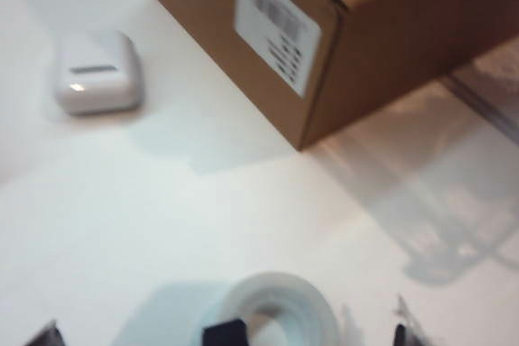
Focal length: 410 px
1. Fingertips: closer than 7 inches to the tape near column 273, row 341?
yes
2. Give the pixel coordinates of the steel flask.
I don't see the steel flask anywhere in the frame.
